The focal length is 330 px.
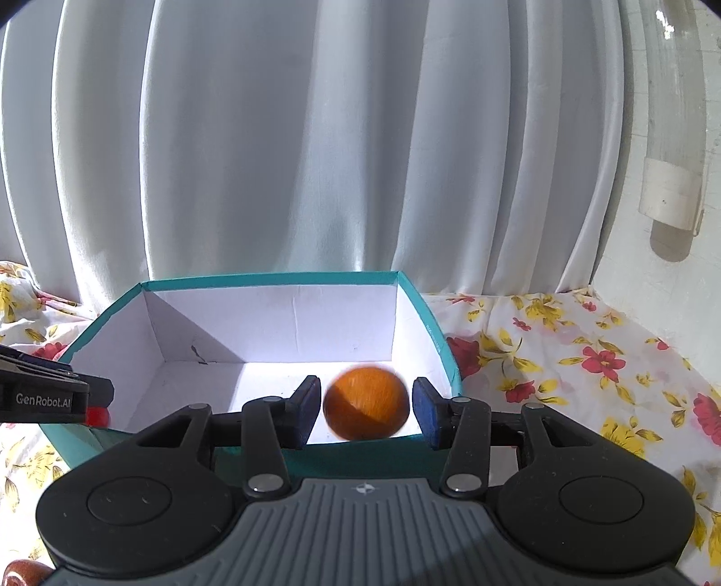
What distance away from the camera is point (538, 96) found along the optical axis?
0.35m

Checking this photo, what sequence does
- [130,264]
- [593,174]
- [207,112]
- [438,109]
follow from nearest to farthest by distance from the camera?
[207,112] → [438,109] → [130,264] → [593,174]

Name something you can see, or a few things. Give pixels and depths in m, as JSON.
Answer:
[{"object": "orange", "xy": [366, 402], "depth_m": 0.117}]

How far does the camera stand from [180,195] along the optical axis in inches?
14.22

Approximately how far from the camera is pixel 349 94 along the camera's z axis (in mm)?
342

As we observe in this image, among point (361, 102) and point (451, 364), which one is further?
point (361, 102)

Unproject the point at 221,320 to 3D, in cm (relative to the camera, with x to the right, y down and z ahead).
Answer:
(-15.4, 1.8, 33.8)

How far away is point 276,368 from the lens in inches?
14.11

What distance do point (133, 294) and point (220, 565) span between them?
0.35m

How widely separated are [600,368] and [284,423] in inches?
16.05

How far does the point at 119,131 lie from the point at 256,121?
0.628 feet

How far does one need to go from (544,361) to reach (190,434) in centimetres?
39.2

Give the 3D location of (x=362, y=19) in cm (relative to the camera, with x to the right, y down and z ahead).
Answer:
(-0.3, -33.5, 29.2)

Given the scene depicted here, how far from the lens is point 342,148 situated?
377mm

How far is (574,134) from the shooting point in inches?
15.42

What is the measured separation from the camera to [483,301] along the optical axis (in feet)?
1.63

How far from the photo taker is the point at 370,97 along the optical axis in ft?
1.13

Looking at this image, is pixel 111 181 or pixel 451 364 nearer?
pixel 451 364
